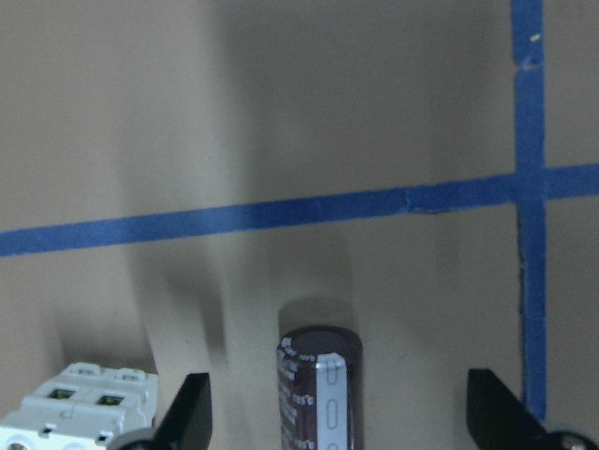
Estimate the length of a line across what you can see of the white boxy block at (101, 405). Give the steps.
Physical size: about 4.6 cm
Edge pixels: (20, 405), (156, 405)
Apparent size = 156 - 20 = 136 px
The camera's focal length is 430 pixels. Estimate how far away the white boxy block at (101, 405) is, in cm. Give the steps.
Distance from the camera = focal length * physical size / apparent size = 430 * 4.6 / 136 = 14.5 cm
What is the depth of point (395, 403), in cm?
17.2
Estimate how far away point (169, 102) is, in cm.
15.4
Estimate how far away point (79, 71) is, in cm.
15.4
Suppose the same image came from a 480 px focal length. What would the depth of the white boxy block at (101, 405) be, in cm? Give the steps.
Distance from the camera = focal length * physical size / apparent size = 480 * 4.6 / 136 = 16.2 cm
